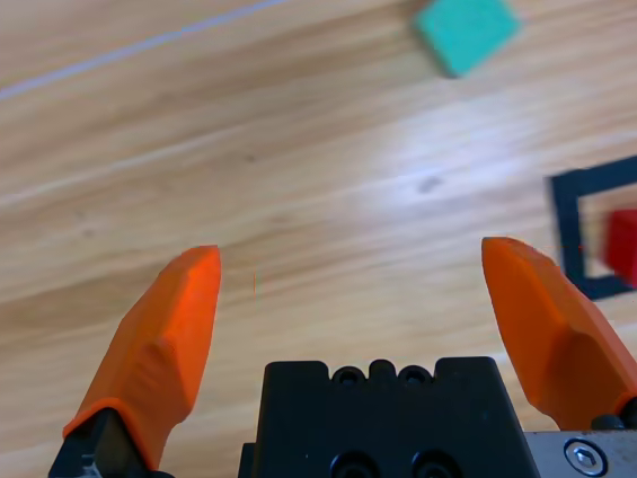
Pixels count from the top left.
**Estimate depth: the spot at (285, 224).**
~324 mm

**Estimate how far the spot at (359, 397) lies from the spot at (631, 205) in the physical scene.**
~317 mm

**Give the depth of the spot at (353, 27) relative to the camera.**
~277 mm

